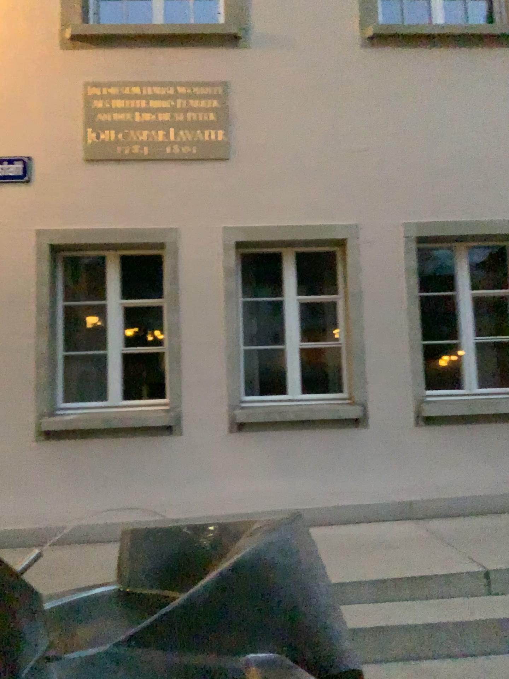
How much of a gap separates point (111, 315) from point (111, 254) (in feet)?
1.67

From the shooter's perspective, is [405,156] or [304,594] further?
[405,156]

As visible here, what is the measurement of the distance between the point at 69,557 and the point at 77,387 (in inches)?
56.9

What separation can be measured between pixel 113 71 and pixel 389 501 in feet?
13.2

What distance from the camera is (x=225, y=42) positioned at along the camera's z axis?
4.65m

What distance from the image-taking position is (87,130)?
4.51 meters

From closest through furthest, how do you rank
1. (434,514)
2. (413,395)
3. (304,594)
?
(304,594)
(434,514)
(413,395)

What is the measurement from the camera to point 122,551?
5.62 ft

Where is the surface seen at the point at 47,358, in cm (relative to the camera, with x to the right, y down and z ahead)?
(-158, 20, 434)

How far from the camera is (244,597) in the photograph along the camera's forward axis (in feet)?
4.00

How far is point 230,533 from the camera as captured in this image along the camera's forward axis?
1597 millimetres

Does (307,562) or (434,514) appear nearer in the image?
(307,562)

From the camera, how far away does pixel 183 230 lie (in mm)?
4457

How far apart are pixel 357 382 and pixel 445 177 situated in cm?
182

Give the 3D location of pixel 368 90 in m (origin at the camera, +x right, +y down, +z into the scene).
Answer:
(0.95, -1.99, 4.66)

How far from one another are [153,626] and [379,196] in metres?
3.94

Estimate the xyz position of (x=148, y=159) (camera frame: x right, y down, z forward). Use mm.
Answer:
(-837, -1380, 4512)

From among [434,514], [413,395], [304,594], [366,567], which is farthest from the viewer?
[413,395]

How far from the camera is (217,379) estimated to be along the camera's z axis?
432 cm

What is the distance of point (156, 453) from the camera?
427 cm

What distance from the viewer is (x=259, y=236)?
14.8 feet

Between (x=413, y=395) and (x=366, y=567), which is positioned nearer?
(x=366, y=567)

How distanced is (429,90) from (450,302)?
1.76 meters
